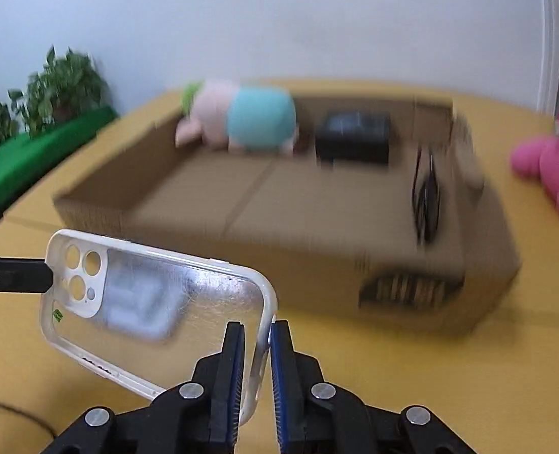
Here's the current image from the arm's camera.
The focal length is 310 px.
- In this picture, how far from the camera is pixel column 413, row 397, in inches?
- The depth is 6.6 in.
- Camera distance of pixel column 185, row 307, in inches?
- 5.4 in or so.
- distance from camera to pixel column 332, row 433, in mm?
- Roughly 60 mm from the viewpoint.
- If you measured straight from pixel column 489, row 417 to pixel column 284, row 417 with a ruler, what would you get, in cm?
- It comes to 17.3 cm.
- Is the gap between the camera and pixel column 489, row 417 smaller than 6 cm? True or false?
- False
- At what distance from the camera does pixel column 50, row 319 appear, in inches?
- Maybe 5.7 in.
